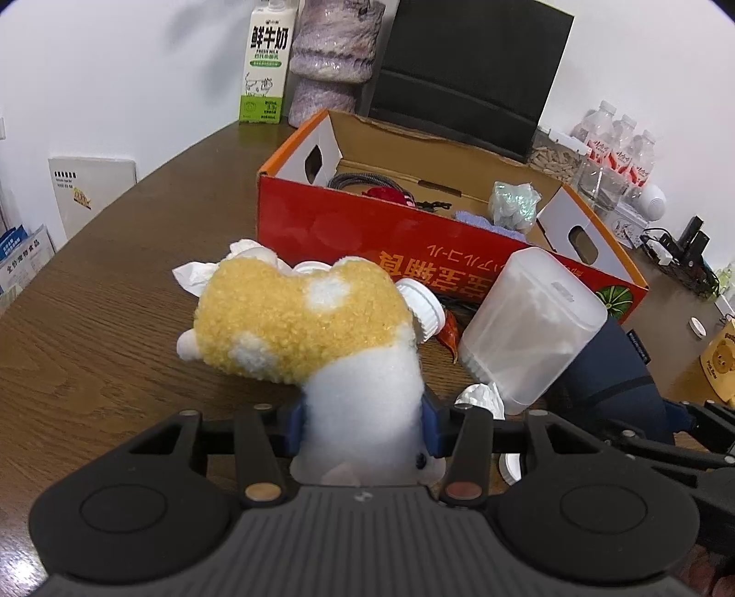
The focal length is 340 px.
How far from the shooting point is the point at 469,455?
7.4cm

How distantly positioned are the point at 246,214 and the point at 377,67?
1.209ft

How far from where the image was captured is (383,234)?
0.220 meters

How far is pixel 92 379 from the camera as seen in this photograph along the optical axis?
0.151 m

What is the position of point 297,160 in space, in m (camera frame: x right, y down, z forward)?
(-0.055, -0.121, 0.260)

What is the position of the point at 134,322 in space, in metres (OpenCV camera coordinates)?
(-0.149, 0.010, 0.187)

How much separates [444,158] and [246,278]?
34.2cm

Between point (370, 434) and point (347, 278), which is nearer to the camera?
point (370, 434)

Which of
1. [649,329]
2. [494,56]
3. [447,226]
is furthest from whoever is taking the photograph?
[494,56]

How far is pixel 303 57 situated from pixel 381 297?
0.470 m

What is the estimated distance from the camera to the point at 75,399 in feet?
0.455

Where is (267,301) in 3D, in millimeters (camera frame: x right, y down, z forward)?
(-38, -3, 132)

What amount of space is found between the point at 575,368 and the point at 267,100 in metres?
0.569

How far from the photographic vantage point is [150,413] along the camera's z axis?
0.492 feet

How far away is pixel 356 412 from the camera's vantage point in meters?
0.118

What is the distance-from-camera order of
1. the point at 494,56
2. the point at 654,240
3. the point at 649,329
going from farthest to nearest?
1. the point at 654,240
2. the point at 494,56
3. the point at 649,329

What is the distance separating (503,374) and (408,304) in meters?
0.084

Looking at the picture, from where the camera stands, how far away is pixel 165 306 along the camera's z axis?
202 millimetres

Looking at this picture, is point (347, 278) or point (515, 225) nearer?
point (347, 278)

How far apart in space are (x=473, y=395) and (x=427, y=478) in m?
0.083

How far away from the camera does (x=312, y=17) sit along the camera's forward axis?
1.189ft

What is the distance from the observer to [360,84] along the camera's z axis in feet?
1.528

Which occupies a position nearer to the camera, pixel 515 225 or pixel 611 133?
pixel 515 225
